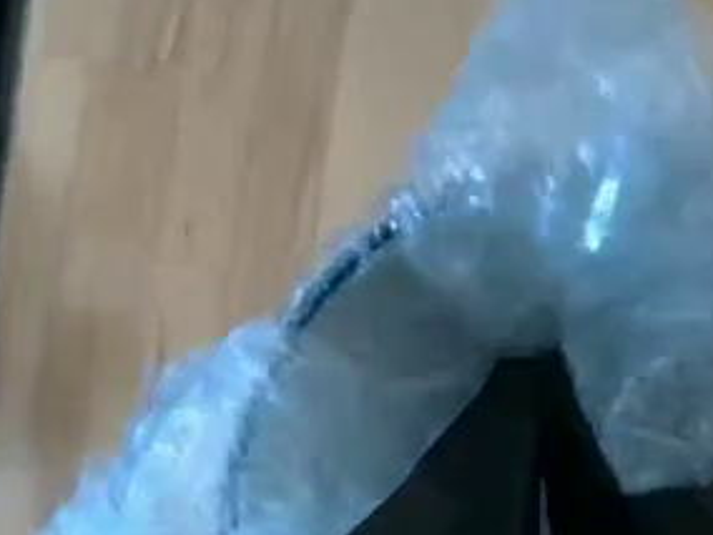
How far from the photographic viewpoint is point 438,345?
0.10 metres

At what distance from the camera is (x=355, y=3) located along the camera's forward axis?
6.61 inches

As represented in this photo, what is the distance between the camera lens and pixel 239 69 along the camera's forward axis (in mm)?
178

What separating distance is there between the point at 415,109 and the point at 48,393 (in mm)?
107

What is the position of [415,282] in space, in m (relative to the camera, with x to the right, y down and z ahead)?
(0.007, 0.002, 0.097)

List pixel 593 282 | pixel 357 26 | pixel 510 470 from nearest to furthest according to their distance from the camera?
pixel 510 470
pixel 593 282
pixel 357 26

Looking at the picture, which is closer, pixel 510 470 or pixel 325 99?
pixel 510 470

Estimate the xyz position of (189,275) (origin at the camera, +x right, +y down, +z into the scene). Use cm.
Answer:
(-3.5, 0.2, 18.3)

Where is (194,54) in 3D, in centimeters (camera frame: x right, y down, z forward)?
(-3.4, -4.6, 18.1)

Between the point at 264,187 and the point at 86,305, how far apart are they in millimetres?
51

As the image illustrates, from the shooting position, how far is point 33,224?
0.20 meters

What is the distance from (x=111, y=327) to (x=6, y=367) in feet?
0.10

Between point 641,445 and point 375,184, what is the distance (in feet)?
0.33

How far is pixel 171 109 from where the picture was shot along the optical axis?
18.4 centimetres

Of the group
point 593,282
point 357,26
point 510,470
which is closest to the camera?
point 510,470

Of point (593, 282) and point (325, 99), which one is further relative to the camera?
point (325, 99)

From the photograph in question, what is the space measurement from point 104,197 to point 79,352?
1.41 inches

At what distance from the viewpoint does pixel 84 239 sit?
0.19 m

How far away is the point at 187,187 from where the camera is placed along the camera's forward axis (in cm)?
18.3

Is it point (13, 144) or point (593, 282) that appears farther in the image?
point (13, 144)

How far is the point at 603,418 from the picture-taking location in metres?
0.08

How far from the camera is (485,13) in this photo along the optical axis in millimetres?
158

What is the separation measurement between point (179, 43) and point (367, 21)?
4.3 centimetres
